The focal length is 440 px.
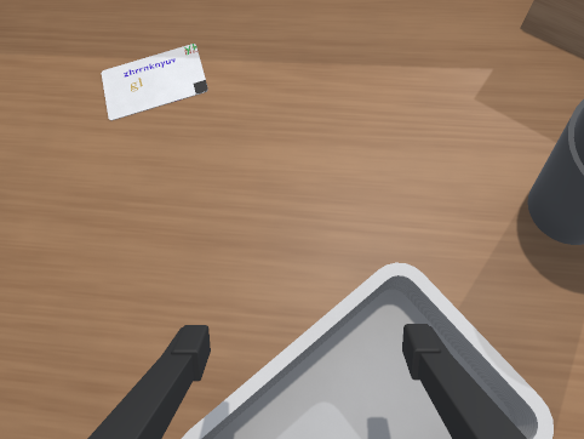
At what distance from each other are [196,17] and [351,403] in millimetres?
347

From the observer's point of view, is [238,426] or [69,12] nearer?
[238,426]

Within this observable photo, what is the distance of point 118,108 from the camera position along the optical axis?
0.372 m

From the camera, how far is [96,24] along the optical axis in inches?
16.13

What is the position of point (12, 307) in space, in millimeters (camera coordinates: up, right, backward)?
(-63, -199, -321)

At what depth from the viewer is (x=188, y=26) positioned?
397 millimetres

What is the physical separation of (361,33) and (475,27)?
0.096m

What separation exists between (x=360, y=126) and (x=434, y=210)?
0.088m

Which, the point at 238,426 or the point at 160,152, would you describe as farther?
the point at 160,152

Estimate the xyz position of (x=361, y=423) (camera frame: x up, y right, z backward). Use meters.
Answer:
(-0.124, 0.043, -0.265)

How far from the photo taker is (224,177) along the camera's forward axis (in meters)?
0.339

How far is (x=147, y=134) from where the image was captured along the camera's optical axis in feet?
1.183

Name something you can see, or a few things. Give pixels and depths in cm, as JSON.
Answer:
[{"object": "tray", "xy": [353, 412], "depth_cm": 26.8}, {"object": "card", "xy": [153, 81], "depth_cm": 37.8}]

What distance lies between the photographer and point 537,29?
34.8 cm

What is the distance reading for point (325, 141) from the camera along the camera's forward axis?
1.116 ft

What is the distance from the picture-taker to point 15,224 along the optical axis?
34.4 centimetres

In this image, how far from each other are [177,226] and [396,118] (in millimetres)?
188
